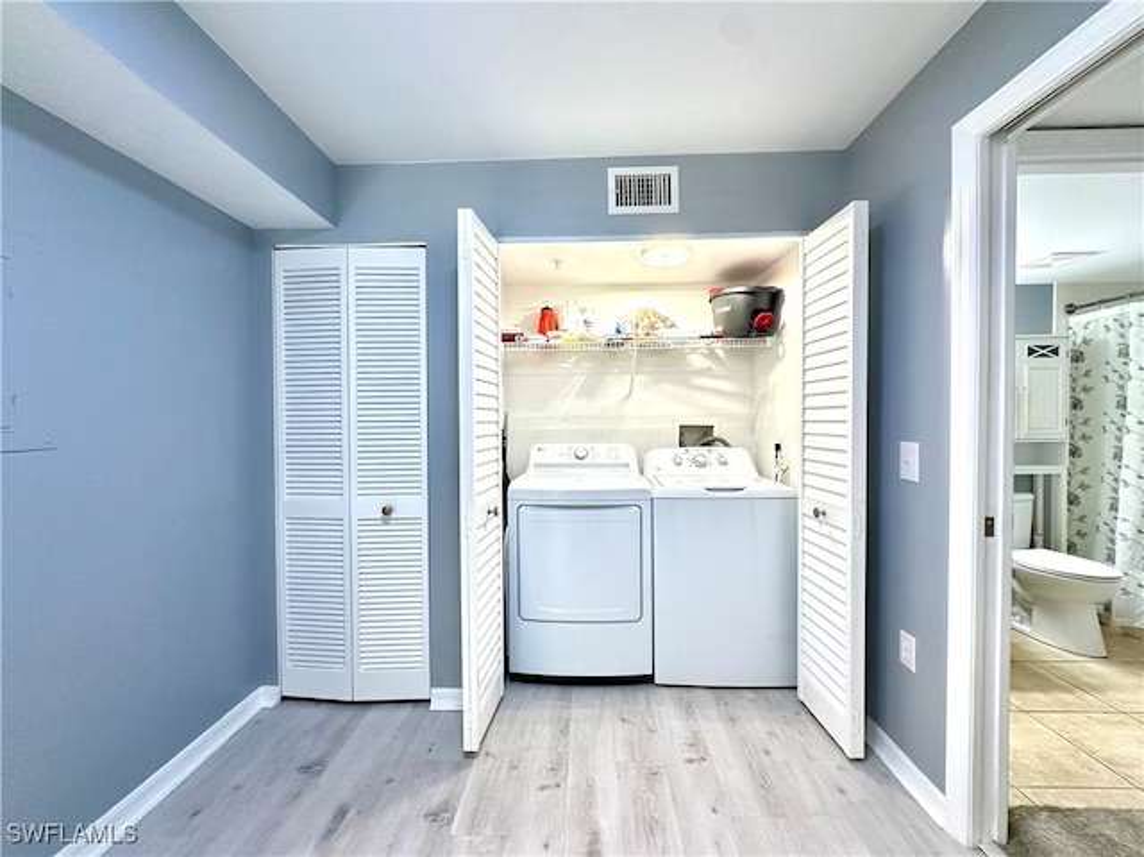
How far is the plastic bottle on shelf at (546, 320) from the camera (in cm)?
275.7
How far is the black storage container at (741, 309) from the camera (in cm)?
255.3
